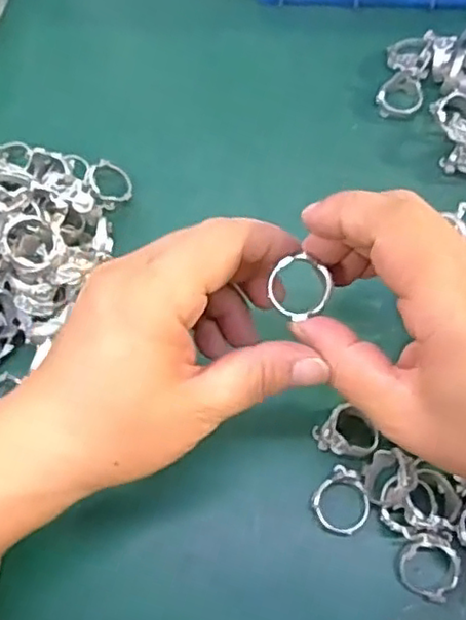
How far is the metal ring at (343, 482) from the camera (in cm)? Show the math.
Edges: (340, 464), (340, 537)
Actual span ~ 3.3 cm
Span in the image = 537 - 464 = 73 px
Focal length ~ 650 px
Depth = focal length * actual span / span in the image = 650 * 3.3 / 73 = 29.4 cm
